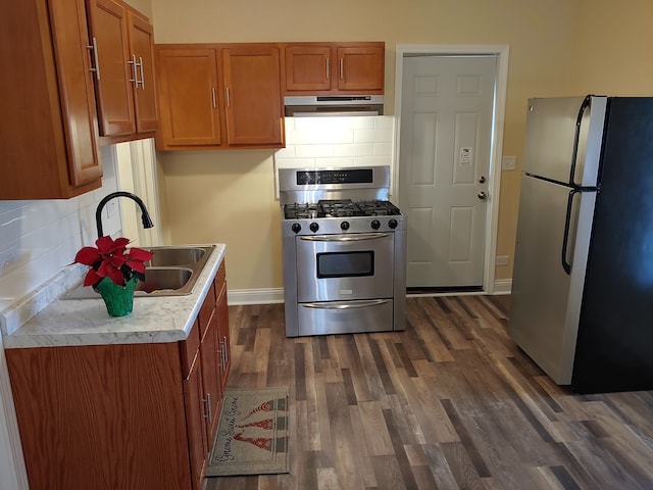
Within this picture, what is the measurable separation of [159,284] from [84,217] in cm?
48

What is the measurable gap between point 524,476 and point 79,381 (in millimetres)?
1969

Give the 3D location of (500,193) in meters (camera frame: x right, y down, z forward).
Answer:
(1.51, -0.45, 4.53)

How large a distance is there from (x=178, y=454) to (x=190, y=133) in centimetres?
256

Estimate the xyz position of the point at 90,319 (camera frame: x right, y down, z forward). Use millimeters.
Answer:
(-885, 277, 1950)

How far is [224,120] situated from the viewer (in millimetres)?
3875

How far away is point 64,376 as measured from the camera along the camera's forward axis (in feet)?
6.06

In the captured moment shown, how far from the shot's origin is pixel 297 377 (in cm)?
333

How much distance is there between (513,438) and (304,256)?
1.81 m

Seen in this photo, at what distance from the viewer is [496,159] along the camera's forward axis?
4445 mm

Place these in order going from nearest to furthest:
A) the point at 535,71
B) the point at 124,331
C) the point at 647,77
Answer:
the point at 124,331 → the point at 647,77 → the point at 535,71

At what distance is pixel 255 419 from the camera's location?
2871 mm

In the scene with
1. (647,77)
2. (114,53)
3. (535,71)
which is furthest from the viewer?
(535,71)

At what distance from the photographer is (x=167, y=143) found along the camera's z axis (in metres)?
3.87

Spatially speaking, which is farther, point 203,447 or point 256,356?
point 256,356

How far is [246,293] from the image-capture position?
4.57 m

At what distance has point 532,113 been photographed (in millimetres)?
3316

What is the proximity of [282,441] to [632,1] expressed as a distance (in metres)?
3.64

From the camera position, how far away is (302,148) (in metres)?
4.28

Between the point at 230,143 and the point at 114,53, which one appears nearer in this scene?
the point at 114,53

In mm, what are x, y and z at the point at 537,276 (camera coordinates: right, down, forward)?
(1329, 196, 3283)

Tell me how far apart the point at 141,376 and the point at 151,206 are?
7.31 feet

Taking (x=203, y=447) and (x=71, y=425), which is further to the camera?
(x=203, y=447)
